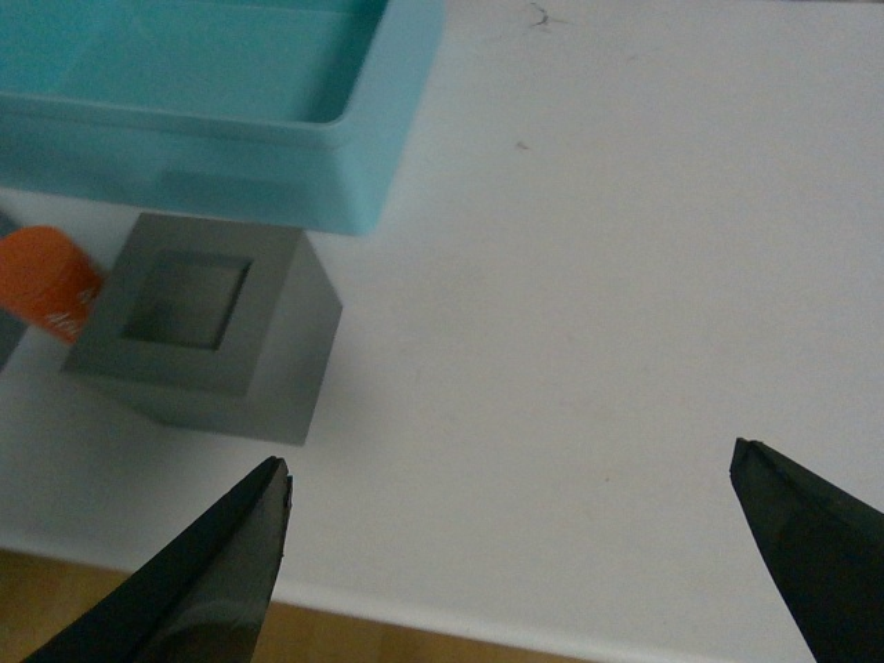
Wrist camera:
What move, in inches along the camera axes (x right, y down, z forward), would bring the gripper's fingertips exactly to the orange cylinder?
[-8.0, -2.0, 6.7]
